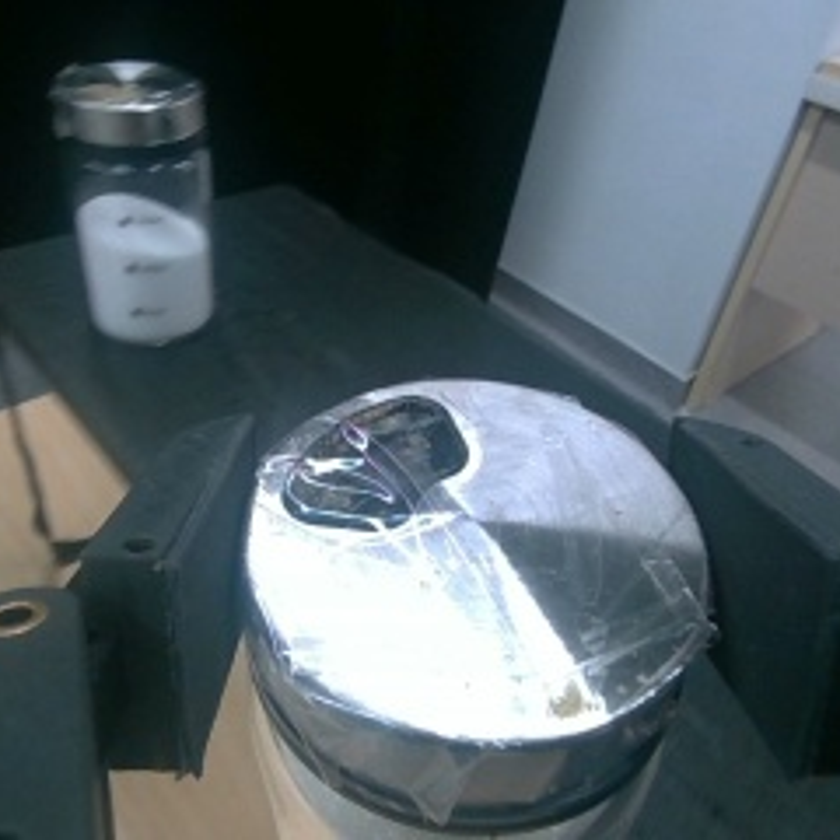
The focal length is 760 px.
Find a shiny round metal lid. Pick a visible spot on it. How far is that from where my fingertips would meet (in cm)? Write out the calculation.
Where the fingertips would meet: at (454, 464), depth: about 11.2 cm
Shiny round metal lid: at (474, 547), depth: about 8.8 cm
Forward = object depth - fingertip depth = 8.8 - 11.2 = -2.4 cm
Right of the fingertips: about 0.0 cm
Down from the fingertips: about 0.8 cm
Distance = sqrt(forward^2 + right^2 + down^2) = sqrt((-2.4)^2 + 0.0^2 + 0.8^2) = 2.5 cm
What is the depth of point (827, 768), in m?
0.081
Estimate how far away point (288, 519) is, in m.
0.090
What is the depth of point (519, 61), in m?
1.369
